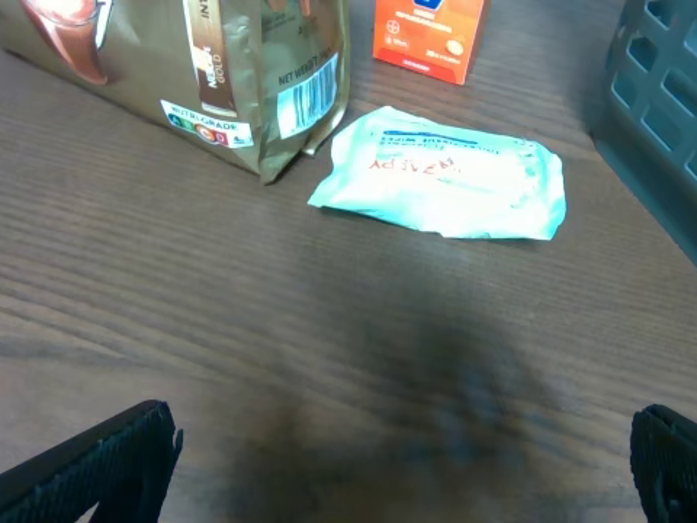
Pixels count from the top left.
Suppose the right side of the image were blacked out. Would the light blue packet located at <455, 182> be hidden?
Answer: yes
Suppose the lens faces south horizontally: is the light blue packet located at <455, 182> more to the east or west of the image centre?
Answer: west
